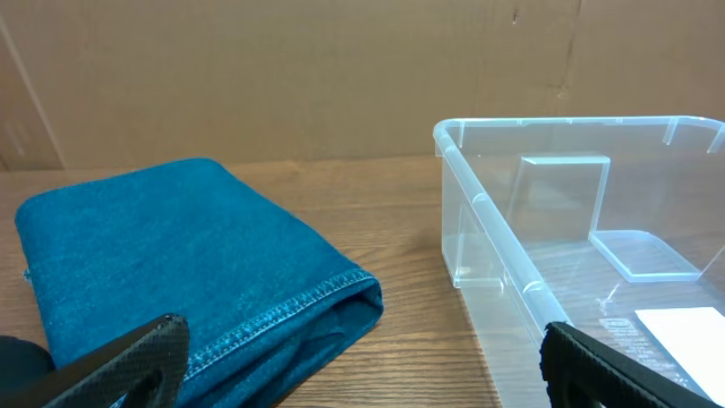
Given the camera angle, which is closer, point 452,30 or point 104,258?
point 104,258

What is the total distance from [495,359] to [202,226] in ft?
0.84

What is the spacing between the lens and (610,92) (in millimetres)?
610

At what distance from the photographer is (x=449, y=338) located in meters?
0.30

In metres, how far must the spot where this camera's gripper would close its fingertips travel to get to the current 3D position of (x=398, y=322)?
0.23

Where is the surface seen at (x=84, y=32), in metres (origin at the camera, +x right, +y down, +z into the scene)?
(-0.390, -0.241, 0.508)

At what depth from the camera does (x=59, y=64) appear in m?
0.52

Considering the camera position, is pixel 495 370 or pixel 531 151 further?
pixel 531 151

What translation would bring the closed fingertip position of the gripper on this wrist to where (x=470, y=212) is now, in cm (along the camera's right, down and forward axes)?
(7.3, -2.9, 15.3)

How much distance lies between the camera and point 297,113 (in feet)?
1.91

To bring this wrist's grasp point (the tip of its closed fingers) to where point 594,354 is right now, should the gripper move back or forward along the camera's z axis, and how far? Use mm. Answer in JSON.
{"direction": "back", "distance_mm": 21}

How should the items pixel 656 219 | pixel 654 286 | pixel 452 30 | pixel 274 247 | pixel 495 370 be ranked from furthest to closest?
pixel 452 30, pixel 656 219, pixel 654 286, pixel 274 247, pixel 495 370

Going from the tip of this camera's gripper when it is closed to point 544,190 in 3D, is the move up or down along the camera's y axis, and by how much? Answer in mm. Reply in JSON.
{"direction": "up", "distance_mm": 48}

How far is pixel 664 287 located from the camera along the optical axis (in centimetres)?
34.4

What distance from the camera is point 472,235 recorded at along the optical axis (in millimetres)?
267

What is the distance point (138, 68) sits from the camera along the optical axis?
1.753 feet

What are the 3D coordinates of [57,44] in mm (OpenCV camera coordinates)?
(-432, -225, 512)

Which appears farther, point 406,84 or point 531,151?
point 406,84

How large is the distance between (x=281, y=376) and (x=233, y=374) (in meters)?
0.04

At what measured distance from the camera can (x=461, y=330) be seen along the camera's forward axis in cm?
30.8

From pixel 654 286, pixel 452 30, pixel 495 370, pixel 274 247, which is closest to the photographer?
pixel 495 370

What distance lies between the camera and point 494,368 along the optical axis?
0.26 meters

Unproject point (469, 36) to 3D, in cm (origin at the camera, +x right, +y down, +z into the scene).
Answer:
(15.9, -25.3, 55.1)

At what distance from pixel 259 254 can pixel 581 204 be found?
0.33 m

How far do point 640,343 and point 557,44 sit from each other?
1.516 ft

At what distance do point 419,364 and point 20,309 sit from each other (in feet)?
1.18

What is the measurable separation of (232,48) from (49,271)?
1.253ft
